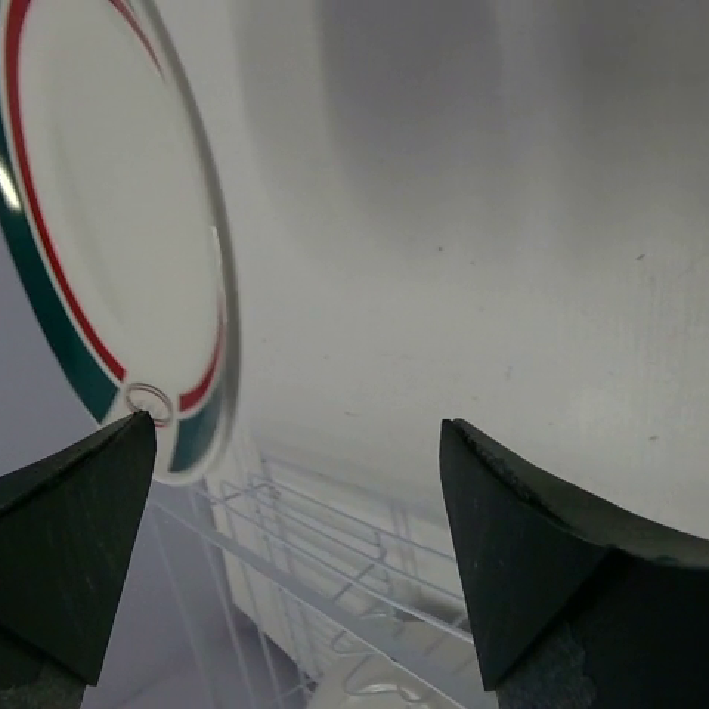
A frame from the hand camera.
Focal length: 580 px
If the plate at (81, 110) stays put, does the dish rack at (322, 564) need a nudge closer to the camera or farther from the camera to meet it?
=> Closer.
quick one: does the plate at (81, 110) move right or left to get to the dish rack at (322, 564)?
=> Right.
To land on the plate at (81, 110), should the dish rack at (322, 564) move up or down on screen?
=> Up.
